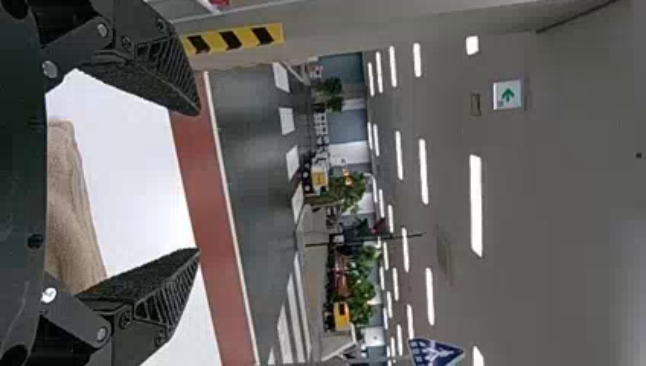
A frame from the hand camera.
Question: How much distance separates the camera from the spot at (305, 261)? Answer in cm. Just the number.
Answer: 717.2

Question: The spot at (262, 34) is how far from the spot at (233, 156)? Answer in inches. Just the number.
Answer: 70.1

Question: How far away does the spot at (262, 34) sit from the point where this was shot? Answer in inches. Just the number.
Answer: 73.9

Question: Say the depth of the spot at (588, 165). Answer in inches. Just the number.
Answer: 86.0

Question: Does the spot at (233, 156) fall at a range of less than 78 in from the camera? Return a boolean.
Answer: false

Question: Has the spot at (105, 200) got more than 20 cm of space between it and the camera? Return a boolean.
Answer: true

